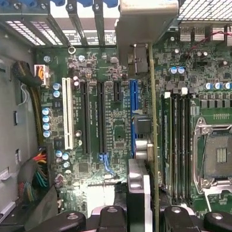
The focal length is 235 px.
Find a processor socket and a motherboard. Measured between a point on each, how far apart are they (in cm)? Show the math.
Processor socket: at (222, 156), depth ~ 31.0 cm
Motherboard: at (93, 123), depth ~ 29.4 cm
Gap across the image ~ 17.5 cm
Depth gap = 31.0 - 29.4 = 1.6 cm
Distance = sqrt(gap across the image**2 + depth gap**2) = sqrt(17.5**2 + 1.6**2) = 17.6 cm
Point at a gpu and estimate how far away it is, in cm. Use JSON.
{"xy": [140, 179], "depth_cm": 12.5}
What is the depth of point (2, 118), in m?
0.20
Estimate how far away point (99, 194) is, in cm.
29.6
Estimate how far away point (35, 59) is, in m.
0.28
